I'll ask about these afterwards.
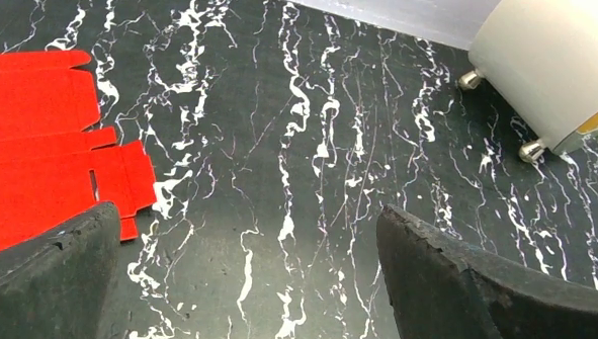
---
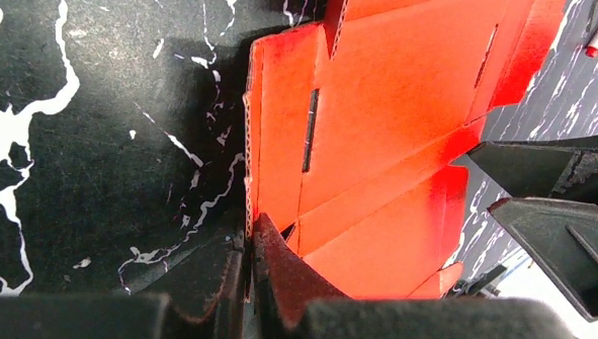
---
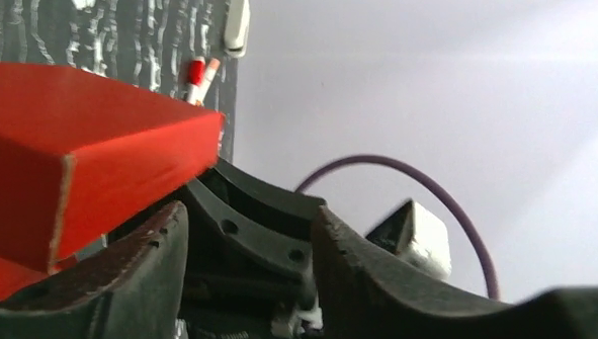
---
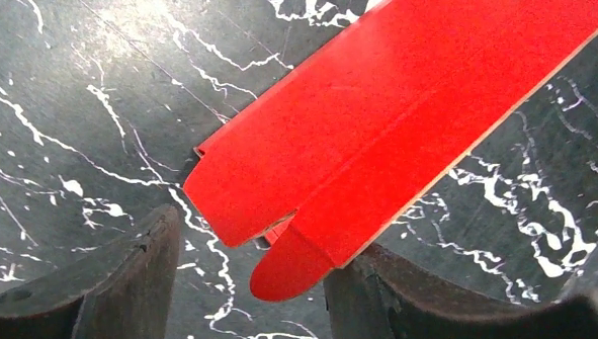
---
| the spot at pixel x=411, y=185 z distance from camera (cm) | 11 |
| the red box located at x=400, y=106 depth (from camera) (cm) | 13 |
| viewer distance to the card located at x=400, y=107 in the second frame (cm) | 19 |
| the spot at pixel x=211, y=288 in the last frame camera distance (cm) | 23 |
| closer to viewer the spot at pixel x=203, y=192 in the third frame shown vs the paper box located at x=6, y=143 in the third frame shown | paper box located at x=6, y=143 in the third frame shown |
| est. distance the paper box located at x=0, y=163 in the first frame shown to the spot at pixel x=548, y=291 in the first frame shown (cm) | 42 |
